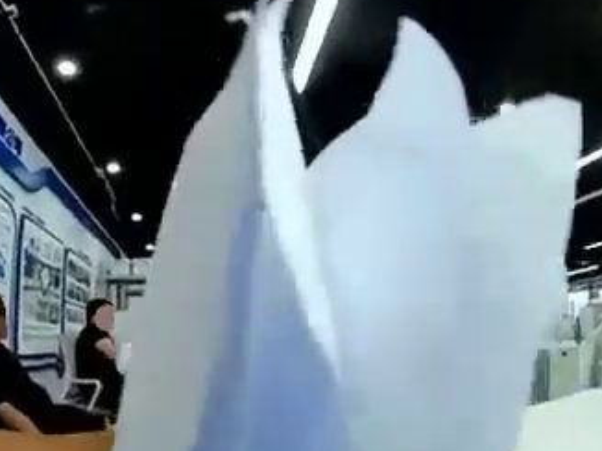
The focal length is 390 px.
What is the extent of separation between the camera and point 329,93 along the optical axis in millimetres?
3145

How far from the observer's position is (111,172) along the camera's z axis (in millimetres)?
3927

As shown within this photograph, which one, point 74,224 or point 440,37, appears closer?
point 440,37

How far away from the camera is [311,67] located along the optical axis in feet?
7.70

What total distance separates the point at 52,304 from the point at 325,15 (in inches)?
117.52

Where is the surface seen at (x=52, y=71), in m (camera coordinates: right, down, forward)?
(-1.764, -1.302, 2.395)

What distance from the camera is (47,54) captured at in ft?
7.31

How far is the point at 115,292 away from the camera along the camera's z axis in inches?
199.35

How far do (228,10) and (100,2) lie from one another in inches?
31.91

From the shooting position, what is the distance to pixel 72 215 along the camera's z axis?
355.6 centimetres

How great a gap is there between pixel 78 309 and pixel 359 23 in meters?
3.67

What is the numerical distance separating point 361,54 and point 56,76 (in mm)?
2298

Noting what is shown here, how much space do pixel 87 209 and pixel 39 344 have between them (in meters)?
2.00

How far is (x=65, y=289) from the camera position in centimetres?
310.5

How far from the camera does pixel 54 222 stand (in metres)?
2.96

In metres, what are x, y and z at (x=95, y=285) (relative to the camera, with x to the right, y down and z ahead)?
(-2.451, 0.675, 4.154)

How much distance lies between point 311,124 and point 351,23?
4.082ft

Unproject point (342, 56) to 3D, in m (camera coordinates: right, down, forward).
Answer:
(0.377, -1.267, 2.740)

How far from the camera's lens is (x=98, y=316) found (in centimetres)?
258.2
